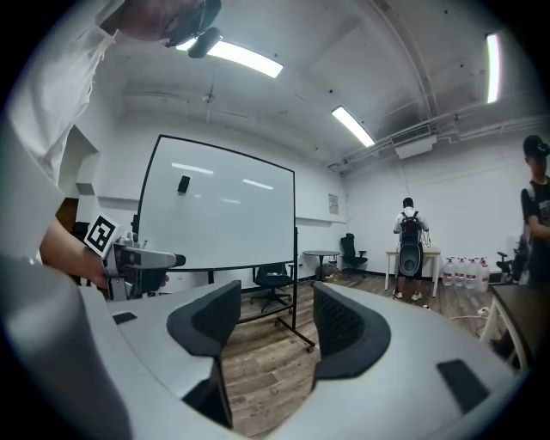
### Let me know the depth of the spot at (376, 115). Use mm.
About 1924mm

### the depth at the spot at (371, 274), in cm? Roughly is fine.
About 307cm

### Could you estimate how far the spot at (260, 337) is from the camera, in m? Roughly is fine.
About 1.12m

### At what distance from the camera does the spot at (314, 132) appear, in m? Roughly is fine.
About 2.67m

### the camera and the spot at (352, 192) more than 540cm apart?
No

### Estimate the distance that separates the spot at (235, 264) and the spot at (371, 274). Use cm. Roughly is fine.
About 394cm

